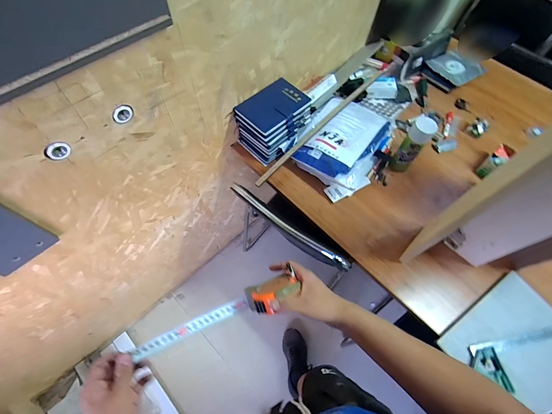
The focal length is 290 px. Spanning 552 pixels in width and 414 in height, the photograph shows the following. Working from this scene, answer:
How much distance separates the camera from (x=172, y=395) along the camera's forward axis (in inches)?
47.50

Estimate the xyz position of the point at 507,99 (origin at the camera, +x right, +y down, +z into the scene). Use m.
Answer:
(0.936, -0.437, 1.159)

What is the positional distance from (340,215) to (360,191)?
10.8 centimetres

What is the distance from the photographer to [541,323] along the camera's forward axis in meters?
0.747

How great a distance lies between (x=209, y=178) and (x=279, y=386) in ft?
3.068

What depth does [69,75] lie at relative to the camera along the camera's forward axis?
1.649 ft

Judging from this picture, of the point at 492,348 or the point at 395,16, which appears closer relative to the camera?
the point at 492,348

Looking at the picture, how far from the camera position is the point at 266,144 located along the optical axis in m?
0.871

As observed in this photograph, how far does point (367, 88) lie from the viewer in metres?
1.068

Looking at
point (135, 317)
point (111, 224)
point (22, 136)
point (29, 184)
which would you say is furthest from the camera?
point (135, 317)

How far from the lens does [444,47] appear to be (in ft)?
3.777

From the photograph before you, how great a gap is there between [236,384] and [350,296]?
68.5 centimetres

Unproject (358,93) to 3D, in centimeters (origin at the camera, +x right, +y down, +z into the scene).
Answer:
(28.8, -39.9, 100.4)

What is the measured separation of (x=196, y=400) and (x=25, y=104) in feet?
4.038

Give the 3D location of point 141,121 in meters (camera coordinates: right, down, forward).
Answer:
(-0.319, -0.203, 0.678)

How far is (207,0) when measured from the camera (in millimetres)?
592

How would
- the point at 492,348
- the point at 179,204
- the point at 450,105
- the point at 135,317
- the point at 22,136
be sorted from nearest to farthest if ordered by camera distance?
the point at 22,136
the point at 492,348
the point at 179,204
the point at 450,105
the point at 135,317

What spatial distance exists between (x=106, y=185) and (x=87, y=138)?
0.150 m

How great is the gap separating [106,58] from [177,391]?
1.271m

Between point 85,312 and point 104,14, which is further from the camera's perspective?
point 85,312

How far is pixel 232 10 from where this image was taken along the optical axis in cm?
65.3

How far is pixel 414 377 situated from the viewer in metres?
0.398

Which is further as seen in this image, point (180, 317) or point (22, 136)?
point (180, 317)
